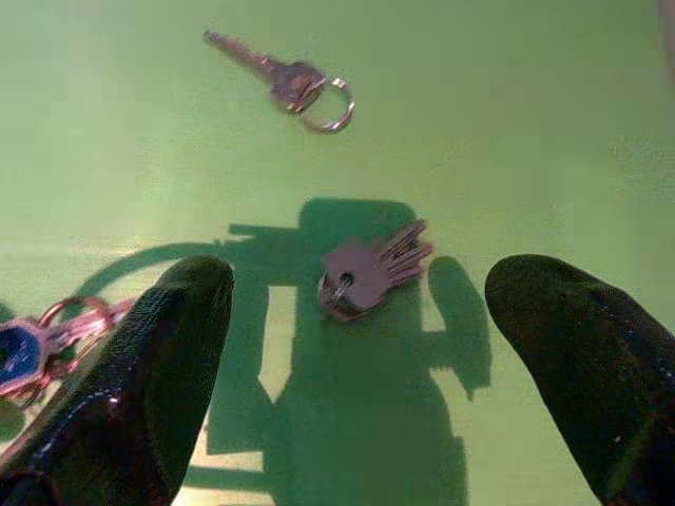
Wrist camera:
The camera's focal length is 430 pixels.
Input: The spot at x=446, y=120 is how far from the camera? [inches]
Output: 6.8 in
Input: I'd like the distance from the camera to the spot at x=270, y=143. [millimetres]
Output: 155 mm
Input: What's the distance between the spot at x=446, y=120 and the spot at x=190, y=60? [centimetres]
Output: 10.1 cm
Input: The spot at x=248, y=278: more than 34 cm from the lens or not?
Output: Nope
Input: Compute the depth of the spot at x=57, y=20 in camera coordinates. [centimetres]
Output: 15.1 cm
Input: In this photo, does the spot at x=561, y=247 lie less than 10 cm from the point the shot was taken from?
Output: Nope
